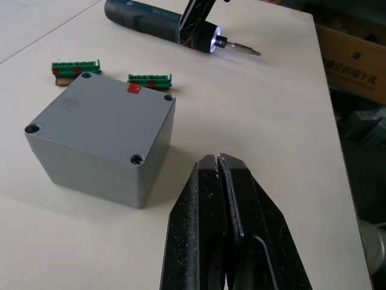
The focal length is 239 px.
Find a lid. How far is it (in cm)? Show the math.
Pixel: (99, 118)
Edges: (54, 100), (158, 133)
Size in the image = √((158 − 54)² + (133 − 100)²) = 109 px
Actual size ≈ 7.6 cm
Depth = focal length × actual size ÷ size in the image = 239 × 7.6 ÷ 109 = 16.7 cm
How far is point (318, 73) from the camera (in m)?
0.367
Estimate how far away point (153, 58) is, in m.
0.313
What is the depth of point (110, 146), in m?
0.142
